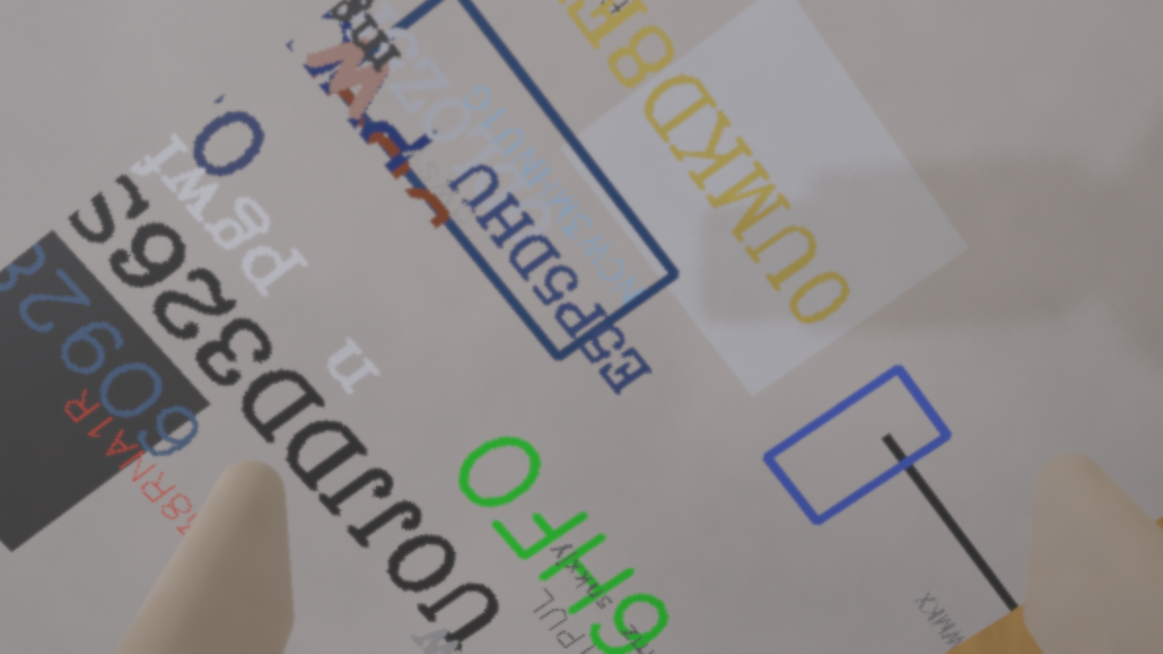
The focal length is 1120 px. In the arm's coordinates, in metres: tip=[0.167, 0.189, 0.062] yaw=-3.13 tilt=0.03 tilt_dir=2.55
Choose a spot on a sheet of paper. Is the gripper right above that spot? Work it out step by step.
Sheet of paper: at (572, 196)
Going straight down, the gripper lands at: (604, 281)
Offset right in the picture ≈ -0.005 m
Offset up in the picture ≈ 0.016 m
Picture right, in the arm's axes = (cos(yaw), sin(yaw)) = (cos(-3.13), sin(-3.13)) = (-1.000, -0.012)
Picture up, in the arm's axes = (-sin(yaw), cos(yaw)) = (0.012, -1.000)
Move = offset right · picture right + offset up · picture up = -0.005 · (-1.000, -0.012) + 0.016 · (0.012, -1.000) = (0.005, -0.016) m
Goal = tip + move = (0.167, 0.189) + (0.005, -0.016) = (0.172, 0.173) m
Length of the move = √(0.005² + (-0.016)²) = 0.017 m
Lined up (within 0.02 m)? 0.017 < 0.02, so yes
